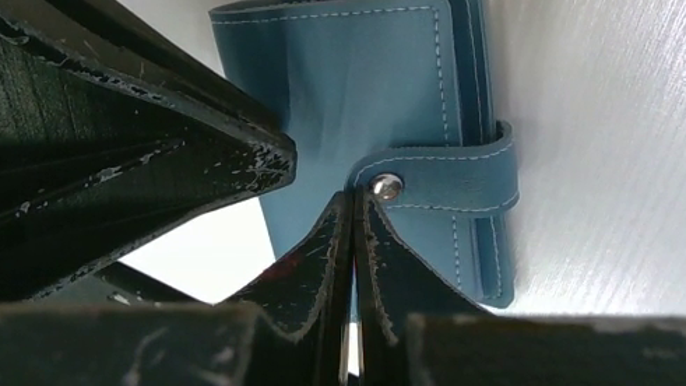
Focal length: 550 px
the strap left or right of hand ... Right.
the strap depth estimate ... 0.144 m.
